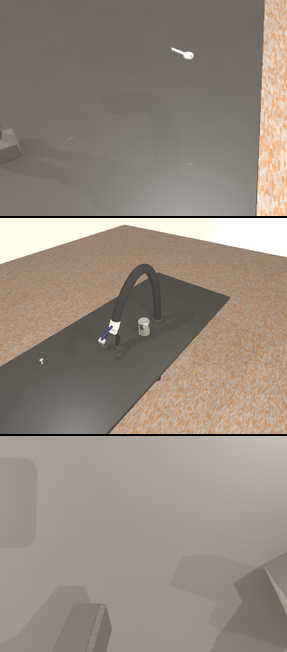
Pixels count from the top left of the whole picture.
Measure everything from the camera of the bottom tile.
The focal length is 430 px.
Input: What's the z-distance of the spot at column 165, row 554 from the camera? Answer in a sentence.
Output: That's 15.1cm.
Input: Guess how far the spot at column 6, row 612 is from the lens. Tell me briefly.
Output: About 15.9cm.
Input: Estimate the real-world distance between the spot at column 43, row 438 and the spot at column 114, row 578. Tell me briefly.
Output: Approximately 5.2cm.
Input: Tell me if the spot at column 114, row 578 is beyond 30cm from the camera.
Output: Nope.
Input: Determine the distance from the spot at column 6, row 612 to the spot at column 266, row 555. Tell me briefly.
Output: Estimated: 9.1cm.
Input: Tell me the distance from the viewpoint to the spot at column 266, row 555. Answer in a sentence.
Output: The depth is 15.0cm.
Input: Now find how far the spot at column 165, row 554 is from the spot at column 124, row 528. Tell me briefly.
Output: Estimated: 1.7cm.
Input: What's the depth of the spot at column 43, row 438 in this frame? Tell me briefly.
Output: Around 14.1cm.
